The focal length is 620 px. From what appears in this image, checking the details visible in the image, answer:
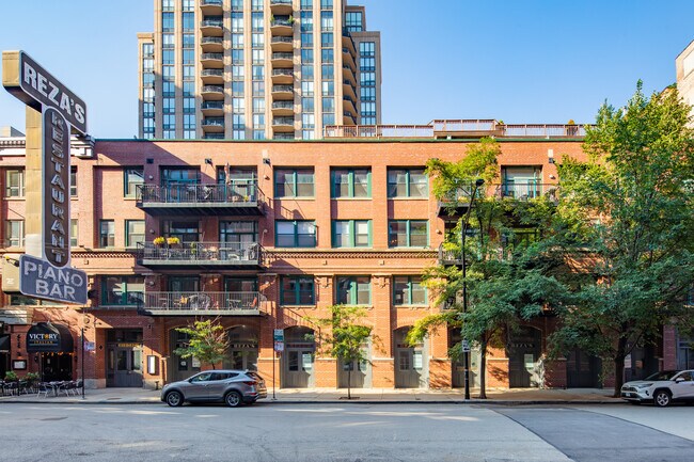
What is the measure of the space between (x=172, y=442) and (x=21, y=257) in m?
5.83

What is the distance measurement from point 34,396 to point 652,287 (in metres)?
28.0

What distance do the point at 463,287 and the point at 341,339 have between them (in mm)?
6218

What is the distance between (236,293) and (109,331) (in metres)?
7.58

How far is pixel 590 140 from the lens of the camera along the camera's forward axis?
88.2ft

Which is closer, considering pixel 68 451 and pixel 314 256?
pixel 68 451

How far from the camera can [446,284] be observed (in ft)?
91.3

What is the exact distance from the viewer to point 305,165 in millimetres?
34156

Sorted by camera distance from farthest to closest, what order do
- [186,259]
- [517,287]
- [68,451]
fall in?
1. [186,259]
2. [517,287]
3. [68,451]

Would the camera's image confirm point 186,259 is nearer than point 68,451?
No

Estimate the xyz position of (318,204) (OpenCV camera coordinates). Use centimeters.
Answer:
(-156, -147, 3391)

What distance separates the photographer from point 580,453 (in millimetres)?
14016

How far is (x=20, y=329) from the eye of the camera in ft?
109

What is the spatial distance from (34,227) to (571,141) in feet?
88.0

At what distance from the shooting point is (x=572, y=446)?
583 inches

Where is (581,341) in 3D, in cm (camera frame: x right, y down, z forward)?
(955, 452, 2512)

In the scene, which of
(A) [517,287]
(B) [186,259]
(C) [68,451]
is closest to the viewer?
(C) [68,451]

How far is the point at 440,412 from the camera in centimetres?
2161

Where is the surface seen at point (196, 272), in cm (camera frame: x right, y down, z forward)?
(-807, 224, 3319)

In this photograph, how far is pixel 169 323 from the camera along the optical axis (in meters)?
33.3

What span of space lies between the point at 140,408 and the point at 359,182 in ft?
54.1

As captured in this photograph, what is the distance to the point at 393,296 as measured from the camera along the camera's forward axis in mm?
33500

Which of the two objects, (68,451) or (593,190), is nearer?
(68,451)
